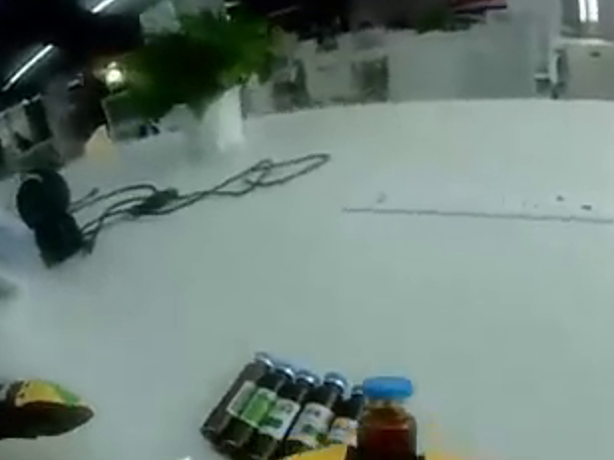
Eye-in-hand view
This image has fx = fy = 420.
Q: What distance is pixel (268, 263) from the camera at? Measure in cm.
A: approximately 40.7 centimetres
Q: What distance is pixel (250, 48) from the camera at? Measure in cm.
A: approximately 80.2 centimetres
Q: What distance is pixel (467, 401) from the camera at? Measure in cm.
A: approximately 20.7 centimetres
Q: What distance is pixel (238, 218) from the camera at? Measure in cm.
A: approximately 53.4 centimetres
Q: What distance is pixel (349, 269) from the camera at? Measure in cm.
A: approximately 36.1 centimetres
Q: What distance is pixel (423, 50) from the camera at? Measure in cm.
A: approximately 120.5 centimetres
